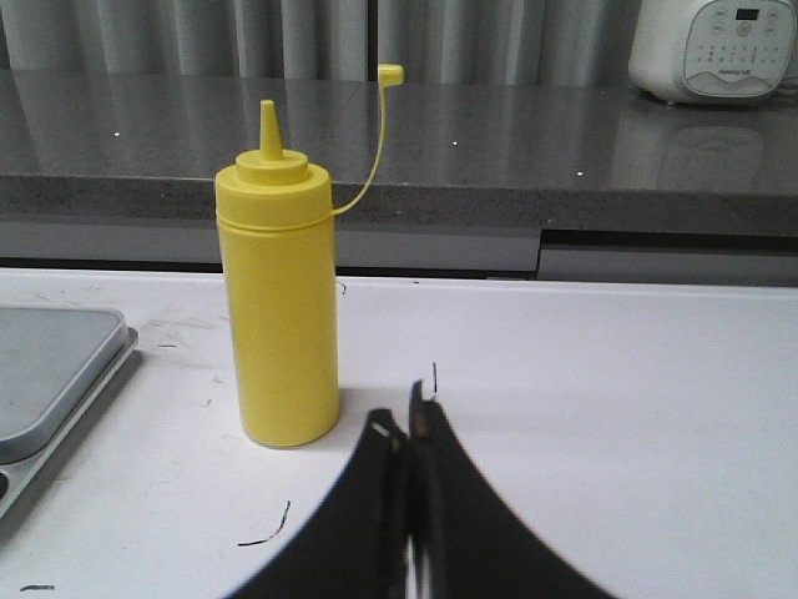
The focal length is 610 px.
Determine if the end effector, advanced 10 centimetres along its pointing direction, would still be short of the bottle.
yes

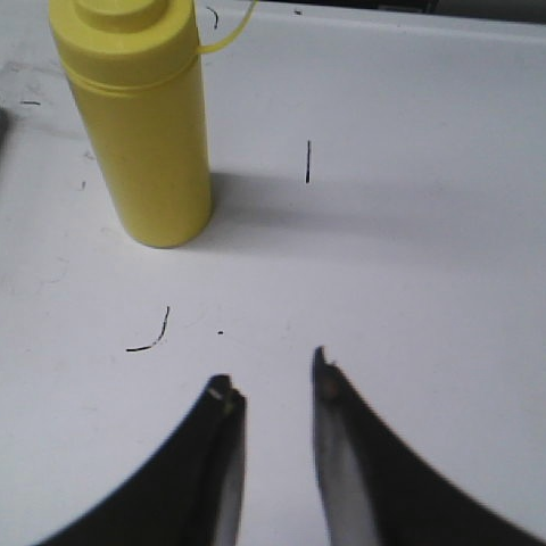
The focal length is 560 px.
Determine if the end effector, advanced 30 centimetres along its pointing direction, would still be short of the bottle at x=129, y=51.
no

